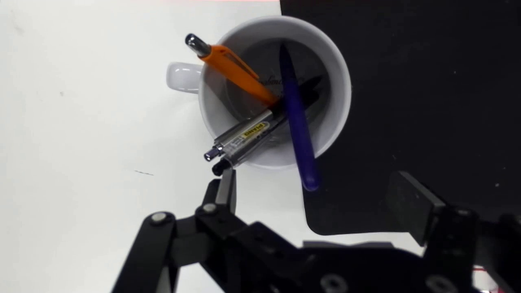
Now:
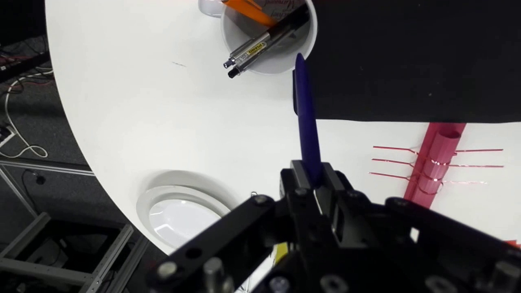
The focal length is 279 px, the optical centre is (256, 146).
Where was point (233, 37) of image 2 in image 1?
[218, 116]
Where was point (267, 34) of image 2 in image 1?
[268, 112]
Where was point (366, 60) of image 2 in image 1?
[397, 146]
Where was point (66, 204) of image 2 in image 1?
out of view
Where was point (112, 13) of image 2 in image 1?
[58, 113]
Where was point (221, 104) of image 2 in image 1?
hidden
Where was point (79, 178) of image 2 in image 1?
out of view
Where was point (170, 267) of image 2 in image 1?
on the gripper
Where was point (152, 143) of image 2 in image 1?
[99, 291]
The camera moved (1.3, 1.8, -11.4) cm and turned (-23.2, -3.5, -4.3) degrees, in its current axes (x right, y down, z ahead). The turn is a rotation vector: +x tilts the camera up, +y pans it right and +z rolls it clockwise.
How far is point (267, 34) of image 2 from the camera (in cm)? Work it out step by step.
Match in image 1: (268, 112)
Lens distortion: small
Corrected for the turn = (268, 112) rotated by (23.2, 3.5, 4.3) degrees = (296, -15)
Parallax in y = -15 − 34 = -49 px
Pixels from centre = -15 − 146 = -161 px
Depth = (focal length × move down − pixels from centre × move ahead) / parallax = (279 × 1.8 − (-161) × (-11.4)) / (-49) = (502.2 − 1835.4) / (-49) = -1333.2 / (-49) = 27.2 cm
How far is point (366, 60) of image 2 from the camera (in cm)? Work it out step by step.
Match in image 1: (397, 146)
Lens distortion: small
Corrected for the turn = (397, 146) rotated by (23.2, 3.5, 4.3) degrees = (436, 37)
Parallax in x = 436 − 366 = 70 px
Pixels from centre = 436 − 256 = 180 px
Depth = (focal length × move right − pixels from centre × move ahead) / parallax = (279 × 1.3 − 180 × (-11.4)) / 70 = (362.7 − (-2052)) / 70 = 2414.7 / 70 = 34.5 cm
